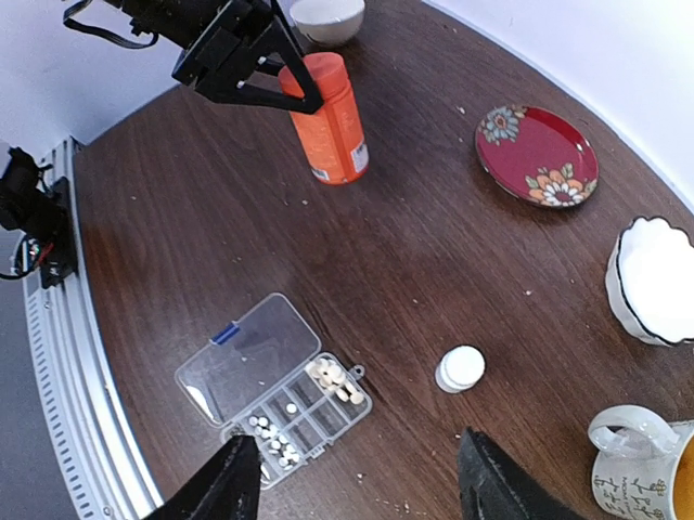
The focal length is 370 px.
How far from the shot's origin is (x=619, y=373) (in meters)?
0.283

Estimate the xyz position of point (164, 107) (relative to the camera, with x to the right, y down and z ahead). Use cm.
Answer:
(-30.5, -24.2, 51.0)

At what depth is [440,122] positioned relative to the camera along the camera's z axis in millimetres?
431

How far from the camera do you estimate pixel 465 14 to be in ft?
1.817

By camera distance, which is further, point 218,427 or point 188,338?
point 188,338

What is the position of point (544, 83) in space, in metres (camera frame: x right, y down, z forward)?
(0.287, -0.258, 0.455)

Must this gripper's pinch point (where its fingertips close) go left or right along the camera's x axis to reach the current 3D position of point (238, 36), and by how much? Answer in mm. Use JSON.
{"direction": "left", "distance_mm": 72}

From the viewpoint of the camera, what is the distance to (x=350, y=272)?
35.8 cm

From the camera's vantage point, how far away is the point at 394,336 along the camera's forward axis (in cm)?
32.7

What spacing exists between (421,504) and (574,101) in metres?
0.540

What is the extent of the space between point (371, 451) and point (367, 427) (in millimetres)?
22

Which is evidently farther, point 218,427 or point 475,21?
point 475,21

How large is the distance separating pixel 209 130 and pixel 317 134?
25.6 cm

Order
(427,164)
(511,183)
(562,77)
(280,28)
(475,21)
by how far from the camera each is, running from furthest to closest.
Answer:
(475,21) → (562,77) → (427,164) → (511,183) → (280,28)

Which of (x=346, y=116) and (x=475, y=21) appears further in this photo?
(x=475, y=21)

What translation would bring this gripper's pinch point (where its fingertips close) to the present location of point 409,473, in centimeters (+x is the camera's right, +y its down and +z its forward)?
(4.7, 12.9, 18.1)

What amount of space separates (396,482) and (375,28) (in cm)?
64.0

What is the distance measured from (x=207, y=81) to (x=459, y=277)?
0.273 metres

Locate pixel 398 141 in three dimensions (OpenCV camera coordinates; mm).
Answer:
(55, -138, 423)

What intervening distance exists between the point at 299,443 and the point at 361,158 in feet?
0.854

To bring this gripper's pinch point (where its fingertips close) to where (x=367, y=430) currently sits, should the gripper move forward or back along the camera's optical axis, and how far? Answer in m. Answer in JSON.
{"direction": "forward", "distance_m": 0.201}

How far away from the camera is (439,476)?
10.59 inches

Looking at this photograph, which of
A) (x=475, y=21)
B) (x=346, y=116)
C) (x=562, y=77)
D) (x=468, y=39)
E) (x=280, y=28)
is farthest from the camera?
(x=475, y=21)

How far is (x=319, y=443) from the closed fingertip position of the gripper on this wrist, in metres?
0.226

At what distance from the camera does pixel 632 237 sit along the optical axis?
0.988 ft

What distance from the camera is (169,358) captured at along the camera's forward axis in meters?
0.335

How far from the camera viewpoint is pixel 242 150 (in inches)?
17.45
